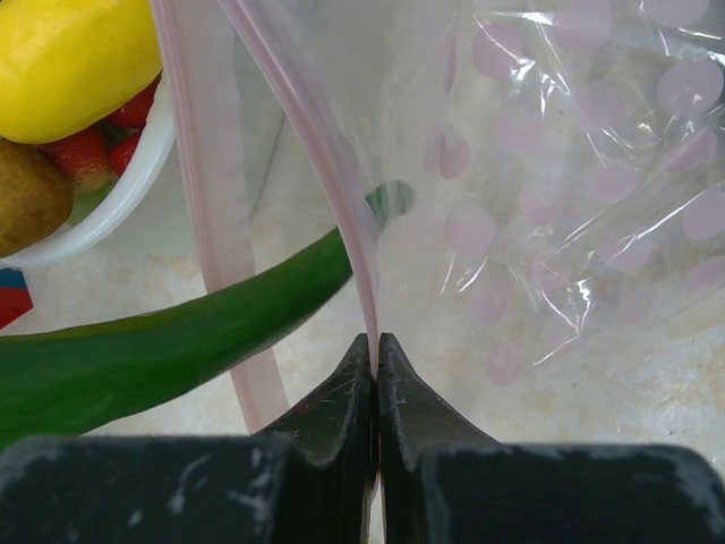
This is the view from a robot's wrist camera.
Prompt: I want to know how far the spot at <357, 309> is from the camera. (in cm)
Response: 35.7 cm

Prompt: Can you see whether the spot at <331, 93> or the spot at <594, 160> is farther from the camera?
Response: The spot at <331, 93>

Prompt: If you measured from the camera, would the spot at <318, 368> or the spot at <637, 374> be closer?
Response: The spot at <637, 374>

